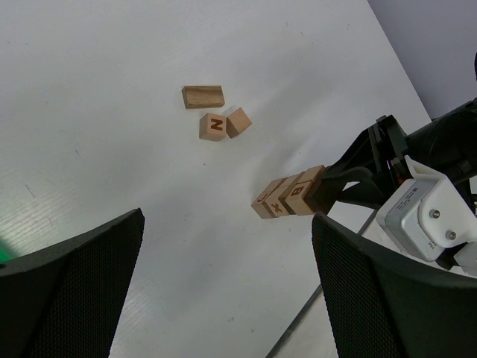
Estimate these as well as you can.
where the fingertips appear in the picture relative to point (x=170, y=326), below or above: above
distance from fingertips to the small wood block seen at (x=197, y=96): 31 cm
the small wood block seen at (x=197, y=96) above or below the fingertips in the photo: above
